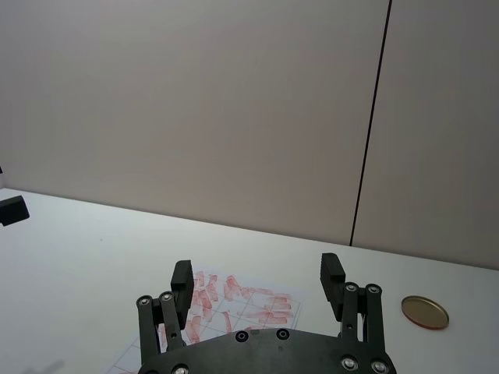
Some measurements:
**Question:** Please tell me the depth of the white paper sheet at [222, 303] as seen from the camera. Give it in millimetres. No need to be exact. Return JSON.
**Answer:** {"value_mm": 482}

